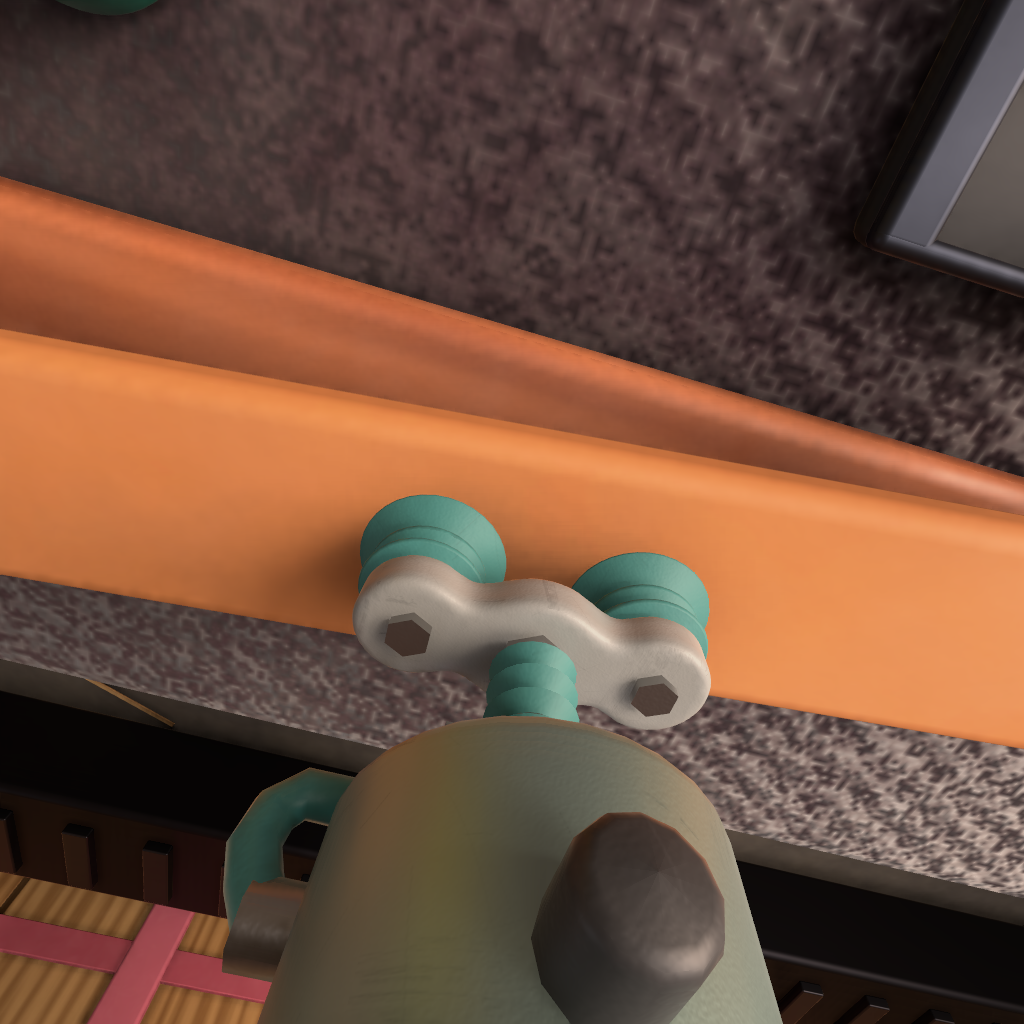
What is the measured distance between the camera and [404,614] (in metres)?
0.108

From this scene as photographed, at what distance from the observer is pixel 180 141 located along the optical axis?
157 mm

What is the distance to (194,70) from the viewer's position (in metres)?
0.150

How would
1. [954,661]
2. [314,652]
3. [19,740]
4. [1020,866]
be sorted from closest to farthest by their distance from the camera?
1. [954,661]
2. [314,652]
3. [1020,866]
4. [19,740]

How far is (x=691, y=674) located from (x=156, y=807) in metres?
1.389

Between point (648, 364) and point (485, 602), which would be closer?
point (485, 602)

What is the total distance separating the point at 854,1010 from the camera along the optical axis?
4.222 ft

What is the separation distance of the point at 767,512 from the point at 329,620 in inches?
4.01

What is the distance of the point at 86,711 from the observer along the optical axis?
128.9 cm

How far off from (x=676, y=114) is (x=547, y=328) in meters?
0.061

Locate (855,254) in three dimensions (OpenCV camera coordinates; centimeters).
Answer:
(9.4, -7.1, 16.1)

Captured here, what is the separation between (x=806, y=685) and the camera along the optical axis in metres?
0.142

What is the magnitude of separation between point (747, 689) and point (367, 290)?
0.143 m

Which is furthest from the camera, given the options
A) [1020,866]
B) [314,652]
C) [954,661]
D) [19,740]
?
[19,740]

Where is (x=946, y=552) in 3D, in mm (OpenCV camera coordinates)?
(91, 9, 123)

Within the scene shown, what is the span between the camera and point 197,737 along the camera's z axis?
51.42 inches

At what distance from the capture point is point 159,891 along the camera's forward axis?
1198 millimetres

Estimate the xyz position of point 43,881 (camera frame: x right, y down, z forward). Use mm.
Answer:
(-1046, 825, 1310)

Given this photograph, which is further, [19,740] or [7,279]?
[19,740]

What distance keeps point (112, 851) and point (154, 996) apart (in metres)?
0.312

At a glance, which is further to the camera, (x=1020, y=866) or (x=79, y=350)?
(x=1020, y=866)

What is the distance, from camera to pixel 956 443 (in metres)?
0.183
